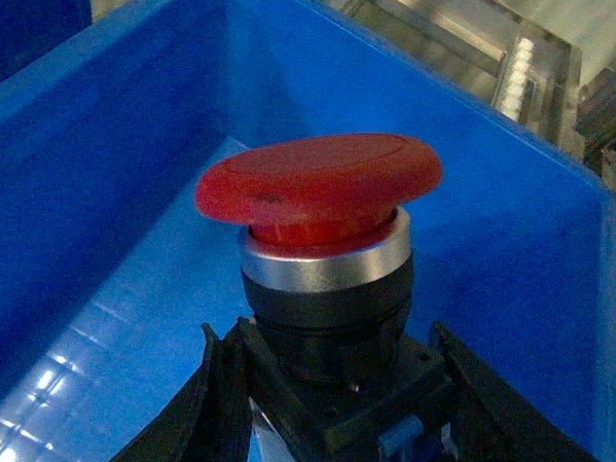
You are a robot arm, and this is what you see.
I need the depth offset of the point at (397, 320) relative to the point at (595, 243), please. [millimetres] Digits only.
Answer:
-204
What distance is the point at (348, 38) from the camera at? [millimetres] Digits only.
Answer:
293
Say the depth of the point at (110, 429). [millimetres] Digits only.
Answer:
259
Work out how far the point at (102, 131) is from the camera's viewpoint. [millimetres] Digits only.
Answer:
240
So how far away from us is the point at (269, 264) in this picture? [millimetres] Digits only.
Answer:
73
